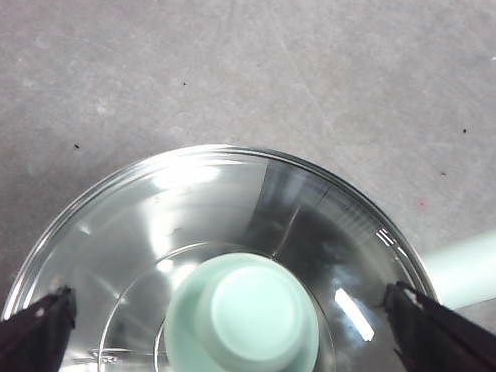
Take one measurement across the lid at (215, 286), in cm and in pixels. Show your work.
Real size ≈ 15.4 cm
Edge pixels: (13, 286), (429, 288)
Size in pixels = √((429 - 13)² + (288 - 286)²) = 416 px
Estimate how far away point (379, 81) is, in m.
0.41
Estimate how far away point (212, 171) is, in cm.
19.8
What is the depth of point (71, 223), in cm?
17.3
